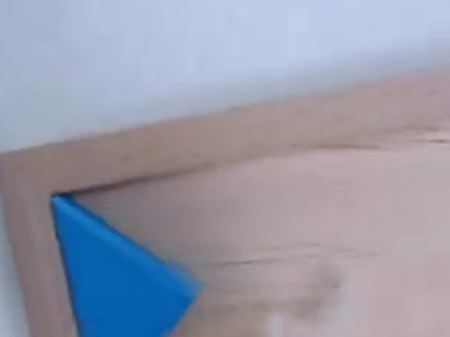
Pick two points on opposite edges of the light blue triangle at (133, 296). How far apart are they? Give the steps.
True size ≈ 2.6 cm
Edge pixels: (74, 310), (195, 283)
Apparent size = sqrt((195 - 74)^2 + (310 - 283)^2) = 124 px
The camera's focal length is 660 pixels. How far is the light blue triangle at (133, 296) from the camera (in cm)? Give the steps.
Depth = focal length * true size / apparent size = 660 * 2.6 / 124 = 13.8 cm
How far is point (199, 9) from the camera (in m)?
0.13
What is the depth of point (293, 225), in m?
0.14
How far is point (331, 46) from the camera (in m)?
0.13
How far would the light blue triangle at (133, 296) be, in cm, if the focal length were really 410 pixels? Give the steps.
Depth = focal length * true size / apparent size = 410 * 2.6 / 124 = 8.6 cm
